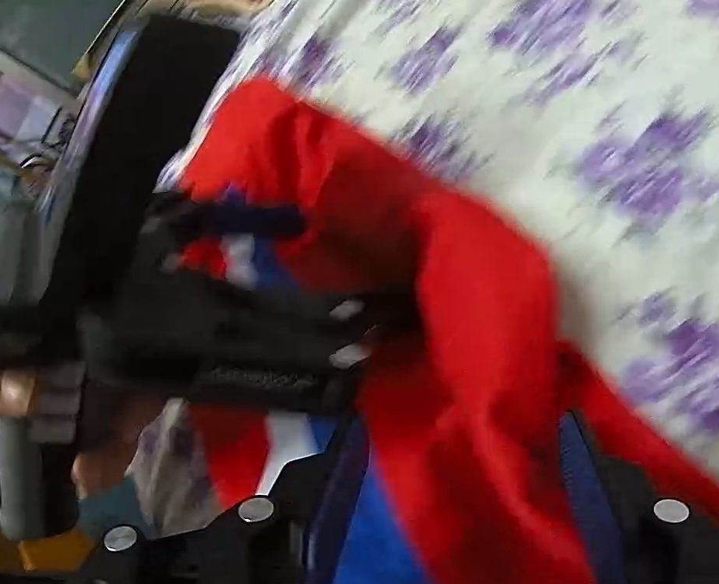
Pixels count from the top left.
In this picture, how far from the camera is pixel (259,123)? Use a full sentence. Pixel (259,123) is at a depth of 10.2 inches.
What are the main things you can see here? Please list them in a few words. Red, white and blue fabric, flowered cloth, black grippers, part of a hand
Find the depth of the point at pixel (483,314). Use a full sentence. The depth of the point at pixel (483,314) is 5.7 inches.
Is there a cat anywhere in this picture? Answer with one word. No
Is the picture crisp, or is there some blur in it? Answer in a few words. Noticeably blurred, as if moving
